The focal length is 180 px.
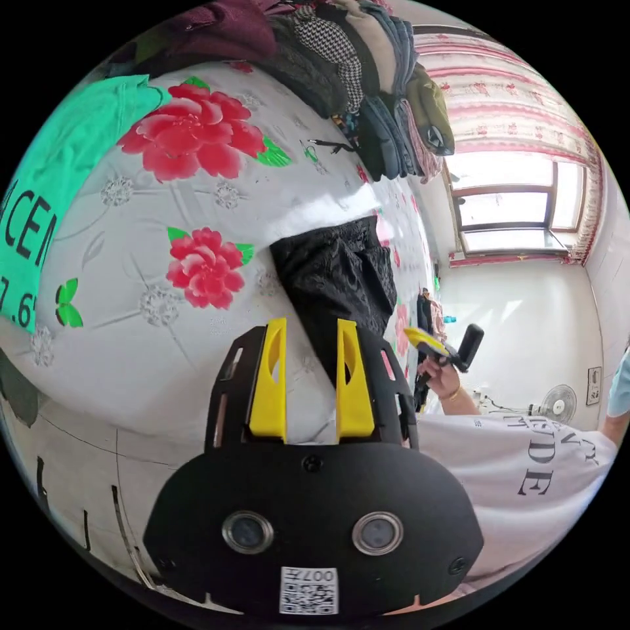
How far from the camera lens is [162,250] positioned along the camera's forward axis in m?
0.109

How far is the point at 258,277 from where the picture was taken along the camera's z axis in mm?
183

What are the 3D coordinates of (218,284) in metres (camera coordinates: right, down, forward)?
(-0.087, -0.031, 0.149)

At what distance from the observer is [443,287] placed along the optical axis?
6.614 ft

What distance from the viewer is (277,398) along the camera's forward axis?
0.071m

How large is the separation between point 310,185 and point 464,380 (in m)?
2.212

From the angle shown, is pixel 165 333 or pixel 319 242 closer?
pixel 165 333

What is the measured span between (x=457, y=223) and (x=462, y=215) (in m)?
0.152

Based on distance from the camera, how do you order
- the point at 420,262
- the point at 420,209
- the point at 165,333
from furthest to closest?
1. the point at 420,209
2. the point at 420,262
3. the point at 165,333

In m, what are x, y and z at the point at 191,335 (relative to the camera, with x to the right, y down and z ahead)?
(-0.099, 0.013, 0.126)

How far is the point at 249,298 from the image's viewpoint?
173mm

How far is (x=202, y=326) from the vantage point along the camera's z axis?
0.441 ft

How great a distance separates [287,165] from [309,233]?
0.118m

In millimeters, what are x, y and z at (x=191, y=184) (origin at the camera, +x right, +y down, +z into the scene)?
(-116, -126, 120)

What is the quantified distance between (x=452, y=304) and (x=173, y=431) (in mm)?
2526

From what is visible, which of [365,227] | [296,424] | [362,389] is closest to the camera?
[362,389]

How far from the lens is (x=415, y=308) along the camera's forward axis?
2.621 ft

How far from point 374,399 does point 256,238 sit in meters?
0.186

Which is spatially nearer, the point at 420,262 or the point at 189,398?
the point at 189,398

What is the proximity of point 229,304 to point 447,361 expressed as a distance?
454 mm

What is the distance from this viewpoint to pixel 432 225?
1.631 metres

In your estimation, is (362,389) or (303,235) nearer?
(362,389)

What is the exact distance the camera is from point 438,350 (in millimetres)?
364
